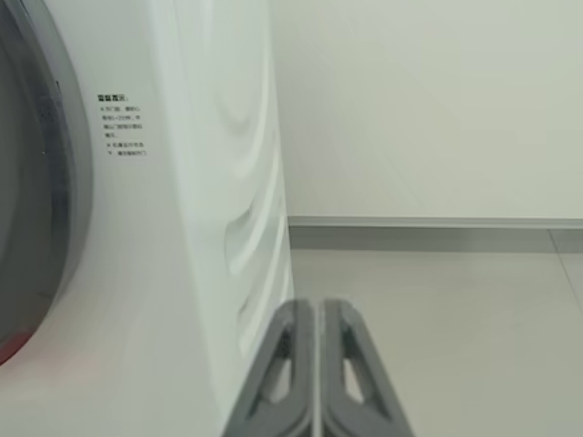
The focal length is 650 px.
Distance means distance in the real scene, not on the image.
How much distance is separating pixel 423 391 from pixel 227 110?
1.557 feet

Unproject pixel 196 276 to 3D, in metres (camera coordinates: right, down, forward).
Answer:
(-0.080, 0.048, 0.535)

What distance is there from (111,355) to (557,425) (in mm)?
560

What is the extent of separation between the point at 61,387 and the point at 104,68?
0.991ft

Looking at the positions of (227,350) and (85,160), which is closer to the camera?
(85,160)

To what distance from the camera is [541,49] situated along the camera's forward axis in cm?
102.5

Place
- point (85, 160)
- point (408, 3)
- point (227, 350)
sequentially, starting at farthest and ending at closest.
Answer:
point (408, 3)
point (227, 350)
point (85, 160)

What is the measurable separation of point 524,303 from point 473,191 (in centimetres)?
21.8

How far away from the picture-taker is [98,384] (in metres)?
0.589

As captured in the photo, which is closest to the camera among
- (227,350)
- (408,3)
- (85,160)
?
(85,160)

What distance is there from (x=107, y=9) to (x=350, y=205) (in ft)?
2.566

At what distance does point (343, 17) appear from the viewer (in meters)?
1.060

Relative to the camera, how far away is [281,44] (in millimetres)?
1092

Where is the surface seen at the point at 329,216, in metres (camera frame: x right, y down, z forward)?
(0.067, -0.001, 1.213)

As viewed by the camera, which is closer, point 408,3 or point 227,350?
point 227,350

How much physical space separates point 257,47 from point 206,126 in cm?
30.7

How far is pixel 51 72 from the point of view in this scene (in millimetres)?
454

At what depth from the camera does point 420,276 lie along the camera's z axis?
3.847 ft

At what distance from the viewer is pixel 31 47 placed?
0.433 metres

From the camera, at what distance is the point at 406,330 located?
102.0 centimetres

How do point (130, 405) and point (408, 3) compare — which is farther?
point (408, 3)

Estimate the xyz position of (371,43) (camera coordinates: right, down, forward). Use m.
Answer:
(0.124, -0.273, 1.068)

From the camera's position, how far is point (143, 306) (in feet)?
1.800
